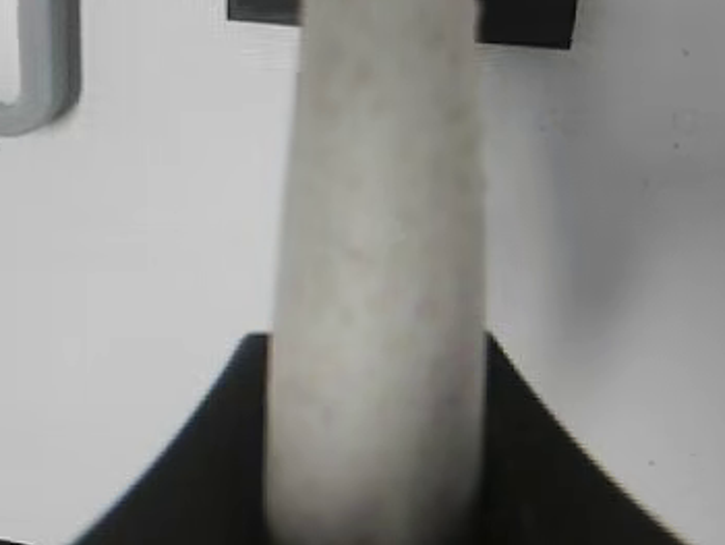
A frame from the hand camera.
**Question:** How far is pixel (324, 139) located from the pale handle at pixel (380, 156)?
**Answer:** roughly 0.5 centimetres

**Question:** Can you tell how far pixel (210, 485) is from the camera?
**Answer:** Looks like 8.7 centimetres.

**Question:** Camera distance of pixel (297, 434)?
**Answer:** That's 8.0 centimetres.

**Question:** Quick one: depth of pixel (612, 322)?
**Answer:** Around 26.7 centimetres.

**Question:** Between pixel (297, 434) and pixel (612, 322), how far is it?
**Answer:** My estimate is 19.9 centimetres.

